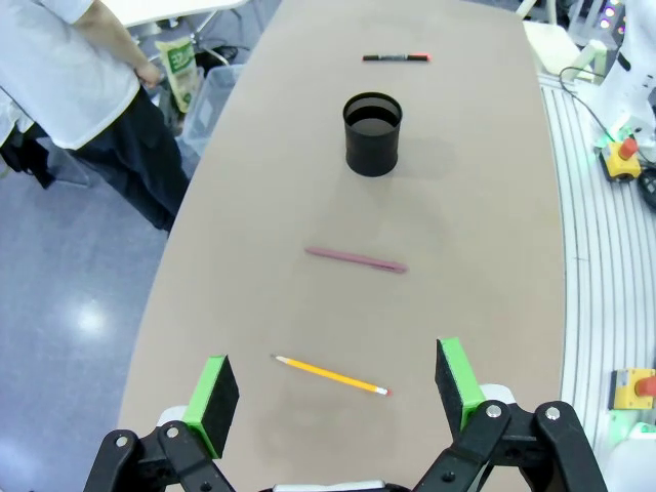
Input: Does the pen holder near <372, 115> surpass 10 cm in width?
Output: No
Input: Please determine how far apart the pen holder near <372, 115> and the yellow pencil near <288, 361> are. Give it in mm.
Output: Roughly 367 mm
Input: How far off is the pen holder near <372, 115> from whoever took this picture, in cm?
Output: Roughly 52.3 cm
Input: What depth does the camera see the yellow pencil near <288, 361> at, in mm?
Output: Roughly 462 mm
